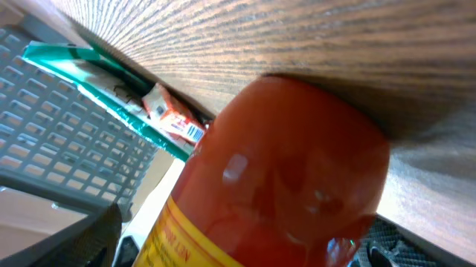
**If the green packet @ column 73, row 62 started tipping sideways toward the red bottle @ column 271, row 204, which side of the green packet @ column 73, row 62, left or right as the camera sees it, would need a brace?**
Right

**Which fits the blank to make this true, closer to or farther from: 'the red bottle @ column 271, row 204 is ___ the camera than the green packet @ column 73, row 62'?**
Closer to

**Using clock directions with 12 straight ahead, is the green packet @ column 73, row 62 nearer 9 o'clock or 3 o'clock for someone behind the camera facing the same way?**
9 o'clock

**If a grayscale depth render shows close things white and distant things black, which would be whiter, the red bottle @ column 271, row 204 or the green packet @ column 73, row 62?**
The red bottle

